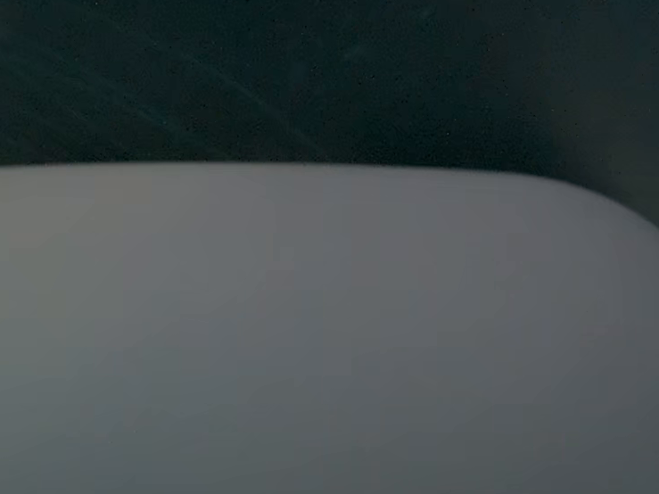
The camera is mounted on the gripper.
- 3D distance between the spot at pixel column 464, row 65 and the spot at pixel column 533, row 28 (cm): 1.0
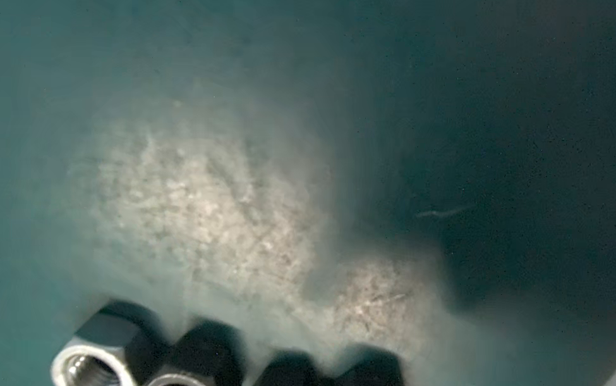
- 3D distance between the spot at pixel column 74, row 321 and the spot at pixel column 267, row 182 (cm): 7.4
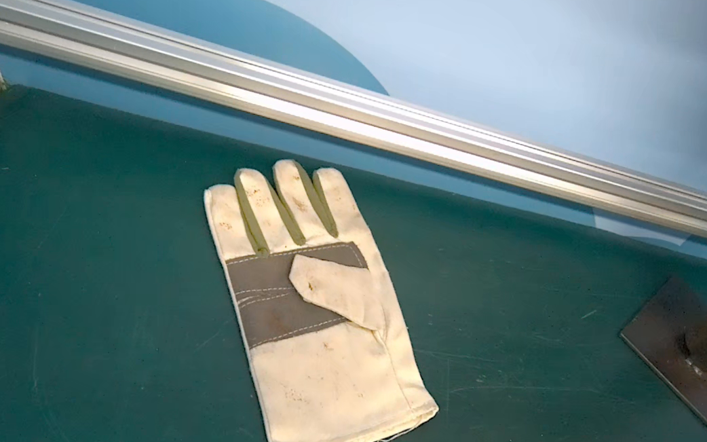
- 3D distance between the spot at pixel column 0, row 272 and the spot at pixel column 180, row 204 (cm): 12.9
